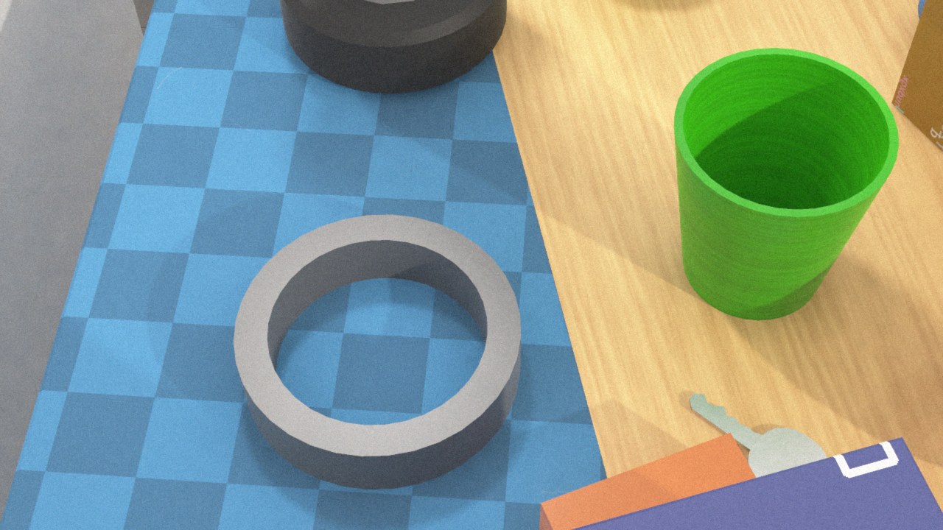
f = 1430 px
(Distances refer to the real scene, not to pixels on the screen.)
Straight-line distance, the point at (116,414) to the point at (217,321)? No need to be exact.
5 cm.
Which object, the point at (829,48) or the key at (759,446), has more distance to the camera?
The point at (829,48).
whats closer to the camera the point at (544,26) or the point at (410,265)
The point at (410,265).
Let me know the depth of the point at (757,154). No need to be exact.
52 cm.
